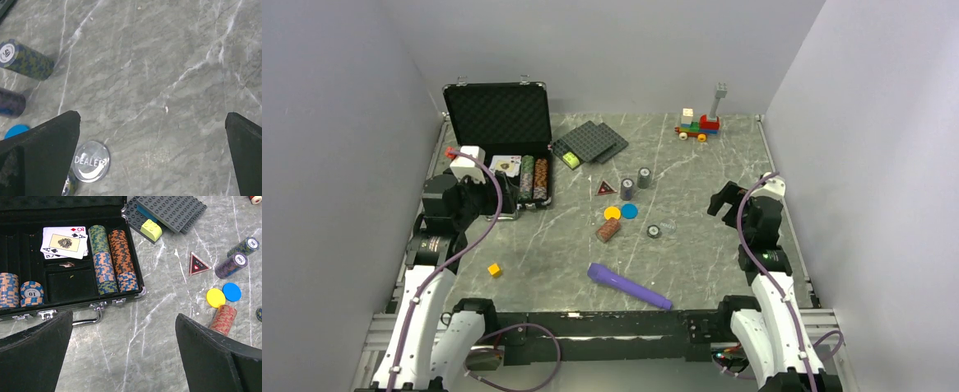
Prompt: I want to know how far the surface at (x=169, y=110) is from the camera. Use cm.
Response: 30

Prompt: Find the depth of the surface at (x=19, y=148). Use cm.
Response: 9

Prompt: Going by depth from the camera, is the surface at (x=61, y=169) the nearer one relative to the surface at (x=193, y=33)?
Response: yes

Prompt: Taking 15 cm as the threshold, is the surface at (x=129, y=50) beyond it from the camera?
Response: yes

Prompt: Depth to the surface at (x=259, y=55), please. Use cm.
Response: 27

